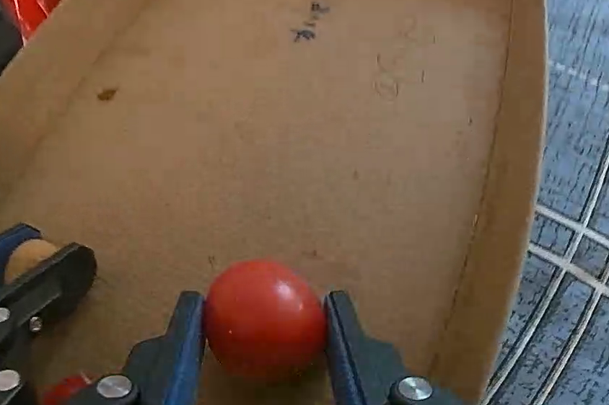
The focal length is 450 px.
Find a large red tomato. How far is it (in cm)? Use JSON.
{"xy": [264, 322], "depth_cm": 10.4}
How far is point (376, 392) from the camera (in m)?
0.075
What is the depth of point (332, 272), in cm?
13.3
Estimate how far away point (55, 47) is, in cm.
19.1
